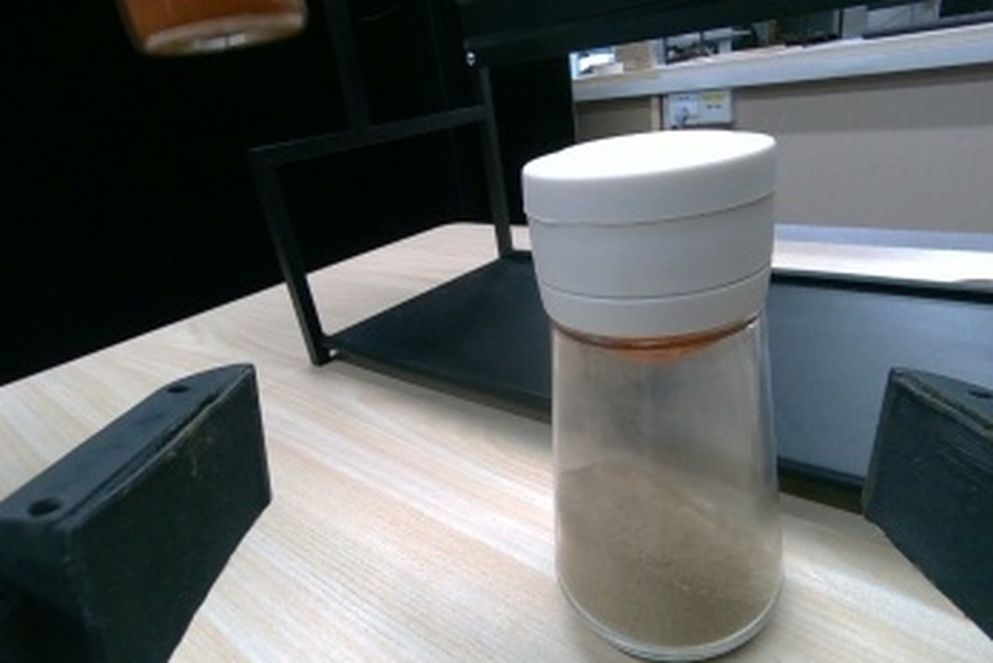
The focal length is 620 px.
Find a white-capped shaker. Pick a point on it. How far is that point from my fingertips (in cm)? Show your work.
Where the fingertips would meet: at (555, 378), depth ≈ 11.2 cm
White-capped shaker: at (658, 385), depth ≈ 14.4 cm
Forward = object depth − fingertip depth = 14.4 − 11.2 = 3.2 cm
Right of the fingertips ≈ 2.7 cm
Down from the fingertips ≈ 0.4 cm
Total distance = √(forward² + right² + down²) = √(3.2² + 2.7² + 0.4²) = 4.2 cm
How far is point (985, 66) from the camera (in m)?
1.217
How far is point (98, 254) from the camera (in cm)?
117.3
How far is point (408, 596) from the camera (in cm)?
20.4
